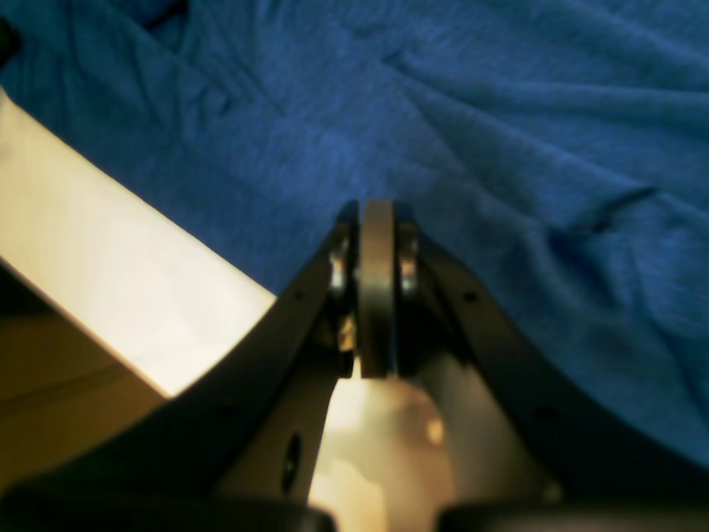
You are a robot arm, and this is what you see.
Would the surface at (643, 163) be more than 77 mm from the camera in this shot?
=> yes
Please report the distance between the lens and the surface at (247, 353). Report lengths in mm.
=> 71
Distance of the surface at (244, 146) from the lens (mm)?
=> 215
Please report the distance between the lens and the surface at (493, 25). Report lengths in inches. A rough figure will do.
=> 7
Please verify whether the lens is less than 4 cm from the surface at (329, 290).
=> no
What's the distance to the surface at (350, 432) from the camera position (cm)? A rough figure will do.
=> 20
